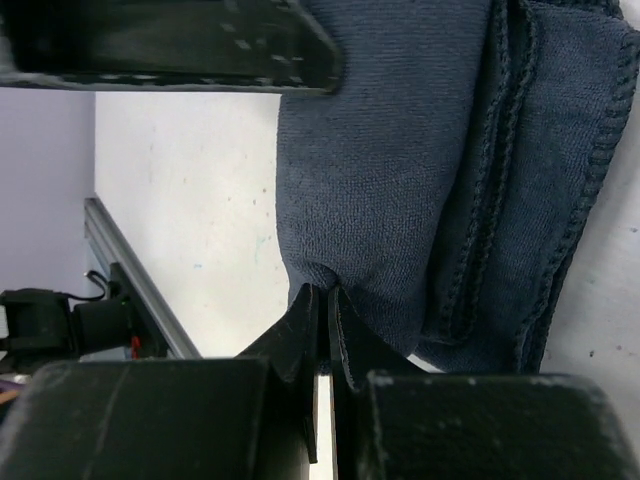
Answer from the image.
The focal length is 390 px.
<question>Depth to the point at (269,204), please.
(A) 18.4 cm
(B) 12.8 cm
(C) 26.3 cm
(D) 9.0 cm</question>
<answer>C</answer>
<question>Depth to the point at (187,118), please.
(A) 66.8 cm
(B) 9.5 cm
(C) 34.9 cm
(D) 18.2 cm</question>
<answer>C</answer>
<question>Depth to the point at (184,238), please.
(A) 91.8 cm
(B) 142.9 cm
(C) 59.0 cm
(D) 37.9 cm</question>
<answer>D</answer>
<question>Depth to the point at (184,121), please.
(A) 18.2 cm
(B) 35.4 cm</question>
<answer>B</answer>
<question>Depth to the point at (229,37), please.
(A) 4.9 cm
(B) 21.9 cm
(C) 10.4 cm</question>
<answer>C</answer>
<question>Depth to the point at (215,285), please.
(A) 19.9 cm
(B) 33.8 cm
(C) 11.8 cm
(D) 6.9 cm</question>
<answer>B</answer>
